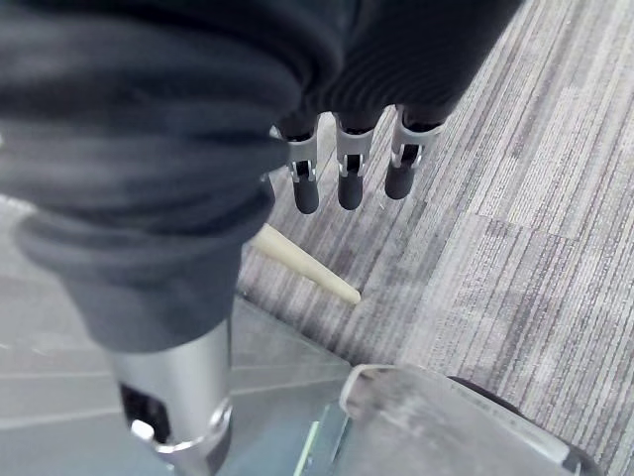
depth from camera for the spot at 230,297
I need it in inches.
2.7 in, roughly.

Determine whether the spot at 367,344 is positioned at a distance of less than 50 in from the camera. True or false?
True.

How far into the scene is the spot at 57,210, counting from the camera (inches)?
Roughly 1.9 in.

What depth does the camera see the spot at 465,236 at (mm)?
Close to 483 mm.

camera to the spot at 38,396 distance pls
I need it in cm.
It's 15.9 cm away.

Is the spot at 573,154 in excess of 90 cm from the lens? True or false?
False.

